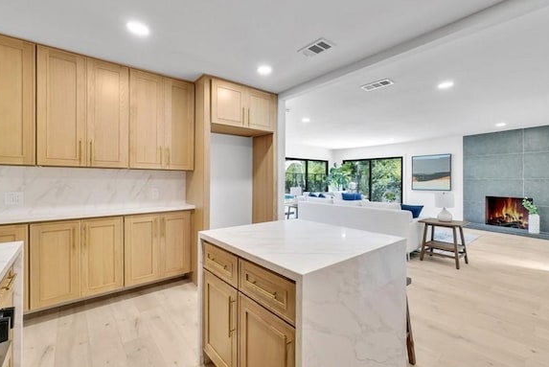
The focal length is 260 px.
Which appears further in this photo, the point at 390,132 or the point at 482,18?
the point at 390,132

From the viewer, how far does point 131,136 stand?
2.93m

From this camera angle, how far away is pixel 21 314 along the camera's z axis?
142 centimetres

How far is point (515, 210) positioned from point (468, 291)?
485cm

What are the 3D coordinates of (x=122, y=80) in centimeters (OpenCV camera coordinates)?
(-166, -112, 285)

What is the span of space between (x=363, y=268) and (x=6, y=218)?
2951 millimetres

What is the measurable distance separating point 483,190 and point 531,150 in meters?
1.28

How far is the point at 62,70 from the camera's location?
8.28 ft

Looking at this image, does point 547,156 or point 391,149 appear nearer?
point 547,156

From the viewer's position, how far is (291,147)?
883cm

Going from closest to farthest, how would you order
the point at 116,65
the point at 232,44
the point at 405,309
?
the point at 405,309 → the point at 232,44 → the point at 116,65

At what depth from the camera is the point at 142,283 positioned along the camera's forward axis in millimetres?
2893

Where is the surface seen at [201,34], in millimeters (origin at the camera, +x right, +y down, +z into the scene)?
(-623, -1274, 2223)

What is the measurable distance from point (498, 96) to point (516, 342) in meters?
3.29

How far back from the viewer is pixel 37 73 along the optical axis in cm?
241

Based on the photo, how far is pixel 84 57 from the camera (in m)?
2.62

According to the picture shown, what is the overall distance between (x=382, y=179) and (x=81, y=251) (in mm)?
8757

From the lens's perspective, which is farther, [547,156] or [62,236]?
[547,156]

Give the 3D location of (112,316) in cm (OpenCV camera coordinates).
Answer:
(-152, 125, 247)

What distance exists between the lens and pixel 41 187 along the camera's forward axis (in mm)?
2653

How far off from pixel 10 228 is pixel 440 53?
4.20 m

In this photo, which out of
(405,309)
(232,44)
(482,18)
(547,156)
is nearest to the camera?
(405,309)

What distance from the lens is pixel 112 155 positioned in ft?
9.21
